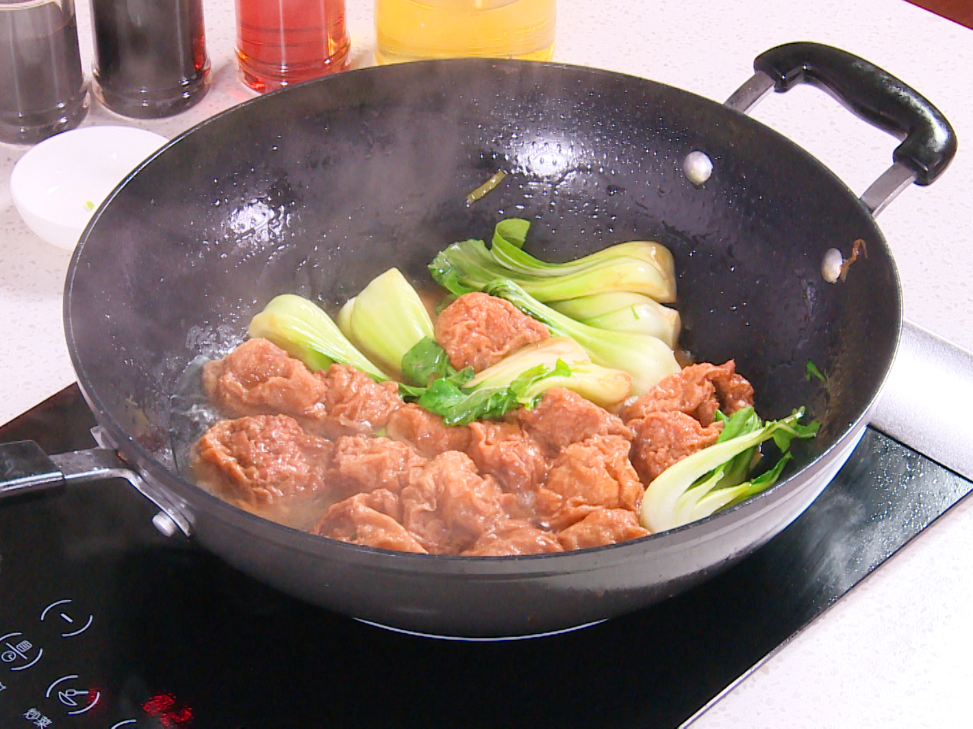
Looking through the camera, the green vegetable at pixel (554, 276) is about 79.5 cm away.
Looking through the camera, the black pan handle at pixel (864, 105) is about 73.6 cm away.
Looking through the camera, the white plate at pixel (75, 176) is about 83.1 cm away.
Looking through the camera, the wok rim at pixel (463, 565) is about 56.4 cm away.
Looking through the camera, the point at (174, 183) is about 74.2 cm away.
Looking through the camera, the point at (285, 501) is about 68.8 cm away.
